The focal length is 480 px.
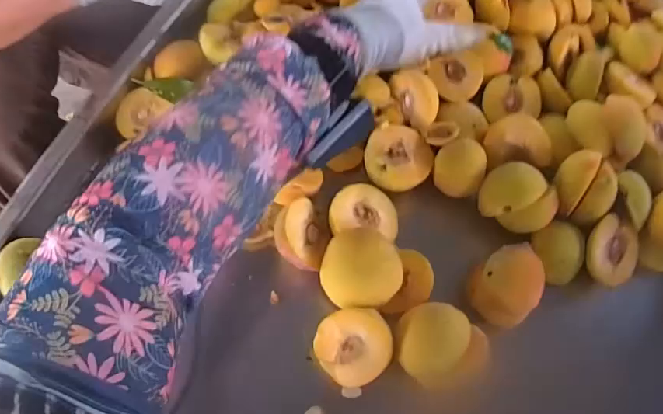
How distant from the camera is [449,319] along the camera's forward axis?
34.6 centimetres

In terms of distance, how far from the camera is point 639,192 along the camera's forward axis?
1.277ft

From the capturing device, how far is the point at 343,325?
349 millimetres

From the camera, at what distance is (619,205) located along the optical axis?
393mm

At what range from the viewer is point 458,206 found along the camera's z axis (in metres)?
0.459

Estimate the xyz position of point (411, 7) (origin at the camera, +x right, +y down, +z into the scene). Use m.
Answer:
(0.070, -0.158, 0.365)

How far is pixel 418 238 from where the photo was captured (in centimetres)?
45.9

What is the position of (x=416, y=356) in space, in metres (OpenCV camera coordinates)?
(0.067, 0.113, 0.346)

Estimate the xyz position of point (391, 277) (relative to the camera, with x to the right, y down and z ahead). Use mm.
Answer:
(47, 55, 369)

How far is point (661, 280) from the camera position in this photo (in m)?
0.399

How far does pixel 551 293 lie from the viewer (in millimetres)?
386

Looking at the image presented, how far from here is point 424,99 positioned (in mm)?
439

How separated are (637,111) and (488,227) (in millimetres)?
193
